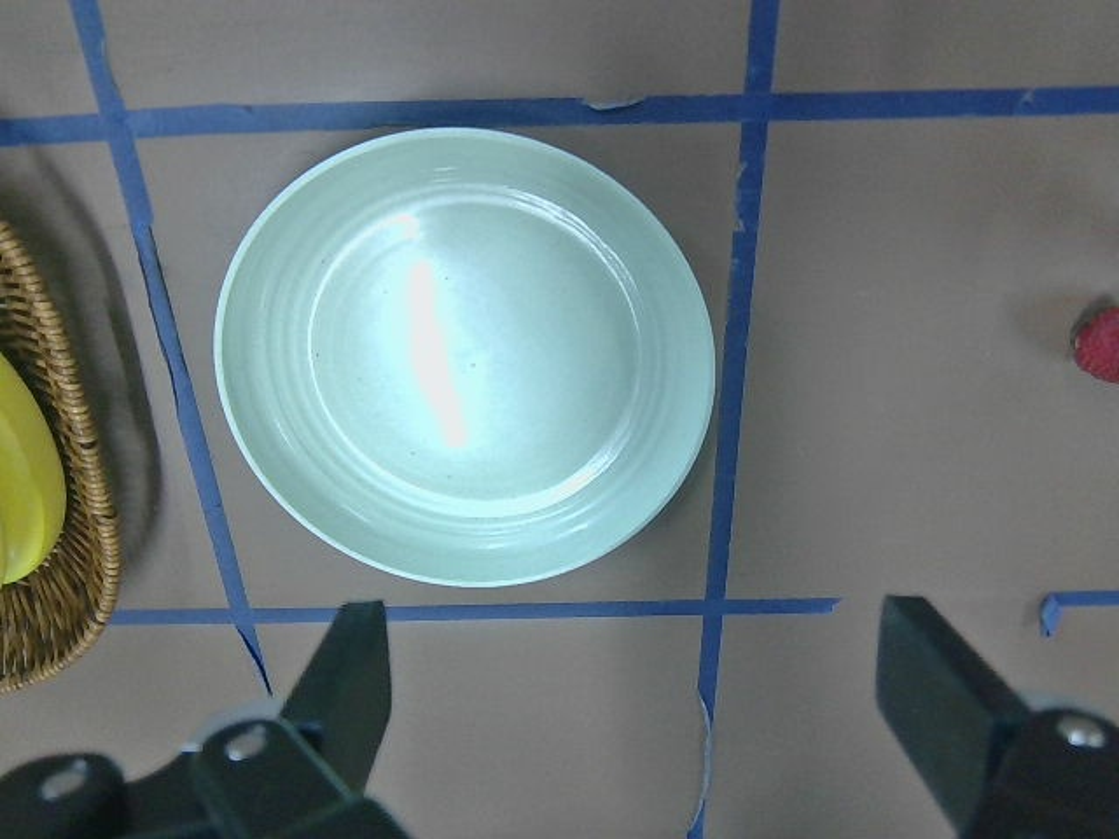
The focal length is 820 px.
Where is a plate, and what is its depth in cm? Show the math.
Position in the image: (464, 348)
Endpoints: (215, 357), (712, 357)
Size in the image = 712 − 215 = 497 px
True size ≈ 19.3 cm
Depth = focal length × true size / size in the image = 820 × 19.3 / 497 = 31.8 cm
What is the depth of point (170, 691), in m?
0.43
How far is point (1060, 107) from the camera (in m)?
0.30
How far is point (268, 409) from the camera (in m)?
0.34
